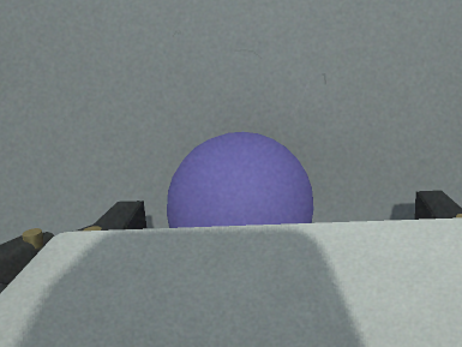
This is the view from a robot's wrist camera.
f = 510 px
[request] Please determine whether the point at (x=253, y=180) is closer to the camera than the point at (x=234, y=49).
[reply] yes
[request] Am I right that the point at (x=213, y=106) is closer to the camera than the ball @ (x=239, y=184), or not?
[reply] no
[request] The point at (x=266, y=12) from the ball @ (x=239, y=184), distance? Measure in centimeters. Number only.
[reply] 5.6
